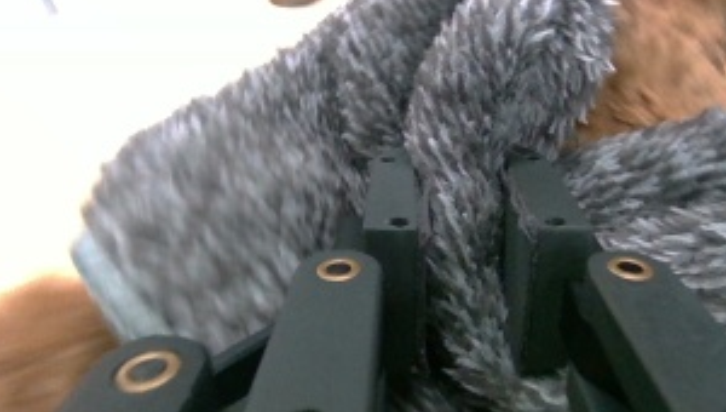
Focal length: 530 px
Prompt: How far into the scene is the surface at (487, 357), counting from the camera? Round it.
Response: 8 centimeters

Prompt: Which has the larger distance to the camera, the surface at (405, 335) or the surface at (238, 10)?
Response: The surface at (238, 10)

Prompt: More than 30 centimeters between the camera and the surface at (272, 20)?
Response: Yes

Prompt: Quick one: depth of the surface at (514, 78)? Round it.
Response: 10 centimeters

Prompt: Is the surface at (511, 270) nearer than 5 centimeters to the camera or not?
Response: No

Prompt: What's the distance from my viewpoint to the surface at (354, 267)? Round it.
Response: 8 centimeters

Prompt: What's the spatial distance between the surface at (354, 267) and the surface at (487, 357)? Round it.
Response: 3 centimeters

